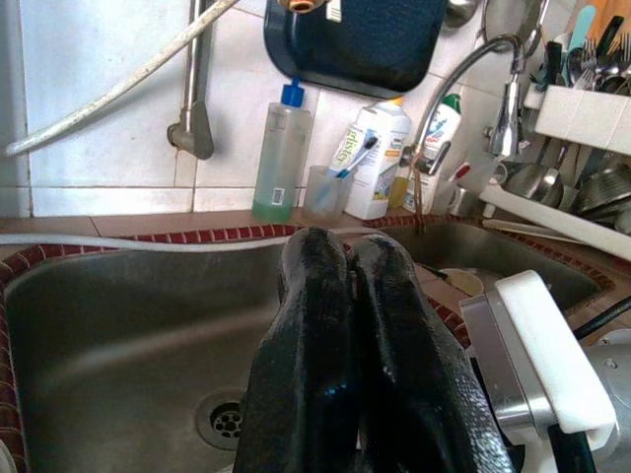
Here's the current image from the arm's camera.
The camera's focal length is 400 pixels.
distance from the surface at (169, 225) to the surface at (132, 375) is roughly 186mm
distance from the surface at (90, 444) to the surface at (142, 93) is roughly 378mm
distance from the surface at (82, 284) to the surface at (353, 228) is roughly 377mm
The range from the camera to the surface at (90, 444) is 385mm.
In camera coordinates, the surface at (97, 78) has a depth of 430mm.
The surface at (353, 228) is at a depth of 631mm.
